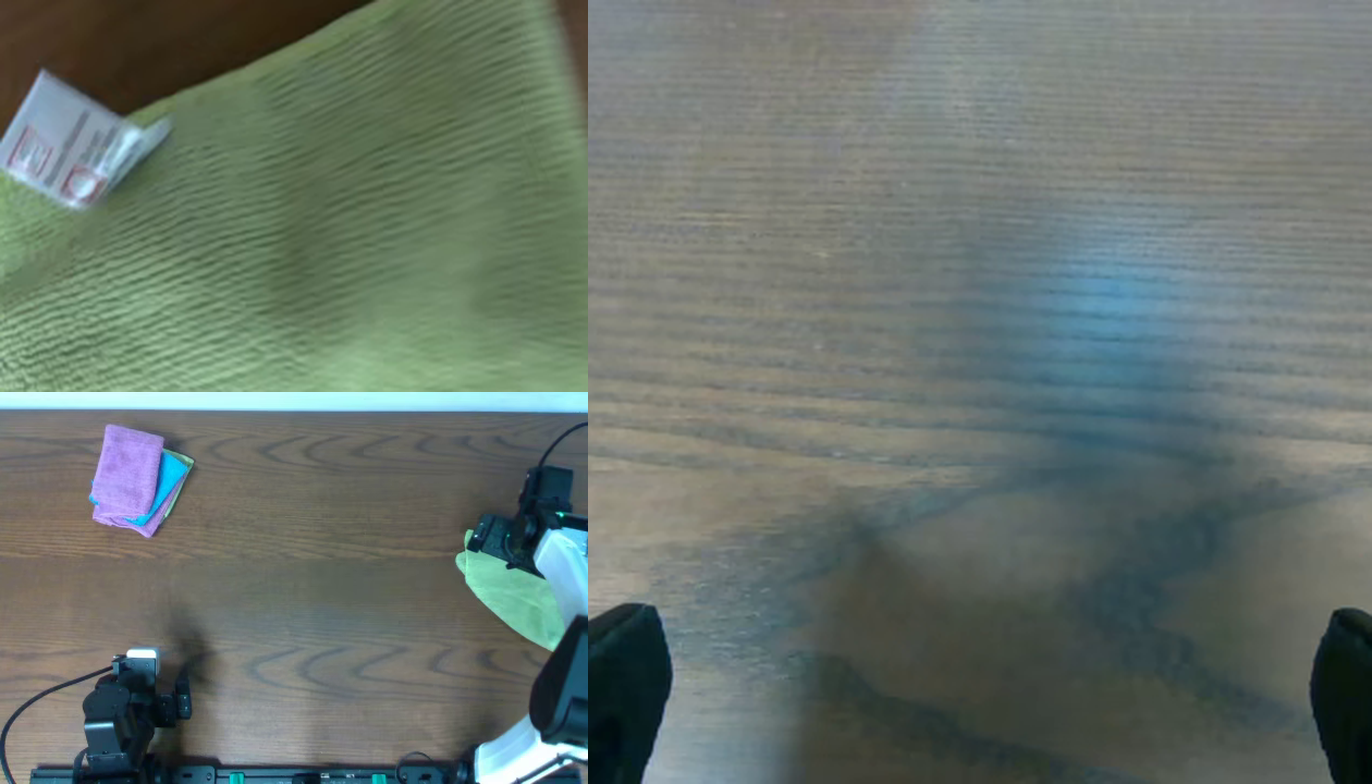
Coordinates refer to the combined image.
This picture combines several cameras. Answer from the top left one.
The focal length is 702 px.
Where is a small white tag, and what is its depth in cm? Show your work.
Position in the image: (69, 138)
Edge pixels: (16, 112), (130, 168)
Span in the image = √((130 - 16)² + (168 - 112)²) = 127 px
Actual span ≈ 2.6 cm
Depth = focal length × actual span / span in the image = 702 × 2.6 / 127 = 14.4 cm
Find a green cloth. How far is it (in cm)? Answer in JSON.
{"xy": [376, 336], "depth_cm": 15.0}
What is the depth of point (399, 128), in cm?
15.4
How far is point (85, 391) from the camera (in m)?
0.14
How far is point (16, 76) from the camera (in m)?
0.16
